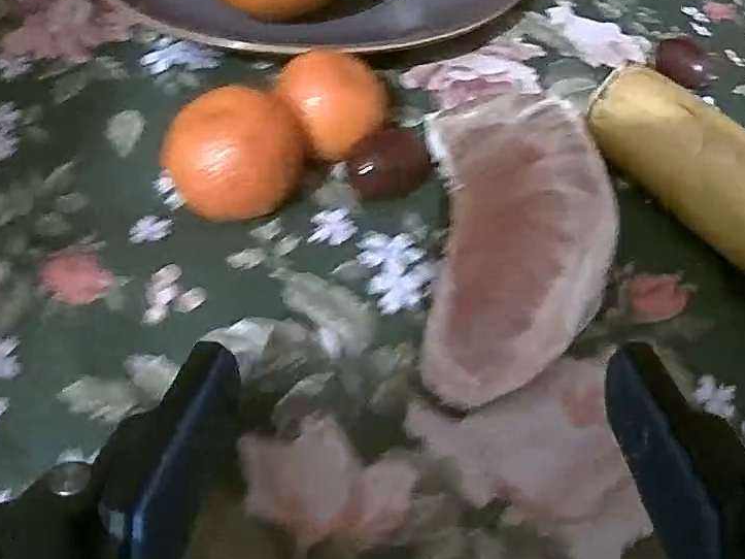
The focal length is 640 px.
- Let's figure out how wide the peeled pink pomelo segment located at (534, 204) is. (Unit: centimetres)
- Probably around 4.2cm.
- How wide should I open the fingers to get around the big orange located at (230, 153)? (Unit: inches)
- Looks like 1.4in.
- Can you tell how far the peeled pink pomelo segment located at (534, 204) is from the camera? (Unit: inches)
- About 6.2in from the camera.
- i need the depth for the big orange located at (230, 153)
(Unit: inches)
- Somewhere near 6.0in.
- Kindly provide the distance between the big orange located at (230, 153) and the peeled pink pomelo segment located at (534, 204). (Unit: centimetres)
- Somewhere around 7.7cm.
